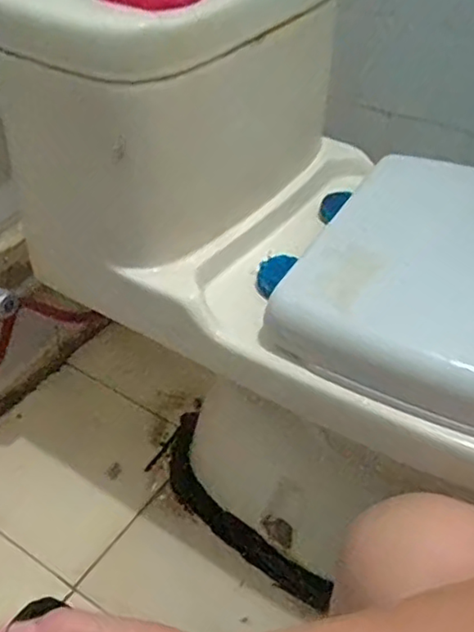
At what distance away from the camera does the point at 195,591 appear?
2.633 feet

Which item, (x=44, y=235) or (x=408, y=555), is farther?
(x=44, y=235)

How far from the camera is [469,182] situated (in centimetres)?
74.2

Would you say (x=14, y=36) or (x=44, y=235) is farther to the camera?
(x=44, y=235)

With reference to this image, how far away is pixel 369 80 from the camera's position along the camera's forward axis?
81.1 cm

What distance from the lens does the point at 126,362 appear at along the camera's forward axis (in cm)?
109.4

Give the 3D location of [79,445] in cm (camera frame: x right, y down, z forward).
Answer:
(-24.7, 20.5, 96.9)

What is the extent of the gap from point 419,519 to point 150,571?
0.512 meters

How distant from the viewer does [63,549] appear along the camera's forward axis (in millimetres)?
842

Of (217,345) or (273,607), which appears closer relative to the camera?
(217,345)

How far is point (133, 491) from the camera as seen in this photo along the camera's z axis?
0.917 m

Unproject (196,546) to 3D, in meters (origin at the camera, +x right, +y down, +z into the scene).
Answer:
(-0.055, 0.317, 0.847)

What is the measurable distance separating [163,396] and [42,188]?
0.537m

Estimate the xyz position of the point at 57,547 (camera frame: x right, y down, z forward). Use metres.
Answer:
(-0.249, 0.322, 0.844)

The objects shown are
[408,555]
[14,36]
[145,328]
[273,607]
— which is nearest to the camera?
[408,555]

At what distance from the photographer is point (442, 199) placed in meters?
0.771

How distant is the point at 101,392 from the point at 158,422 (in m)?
0.122

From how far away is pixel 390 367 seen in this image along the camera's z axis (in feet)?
1.688

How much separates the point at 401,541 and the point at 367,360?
0.160 meters

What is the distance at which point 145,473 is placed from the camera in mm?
941

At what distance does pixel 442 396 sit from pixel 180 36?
342 millimetres

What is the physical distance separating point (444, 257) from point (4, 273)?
23.48 inches

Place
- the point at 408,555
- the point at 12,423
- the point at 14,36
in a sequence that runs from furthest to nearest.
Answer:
the point at 12,423 → the point at 14,36 → the point at 408,555
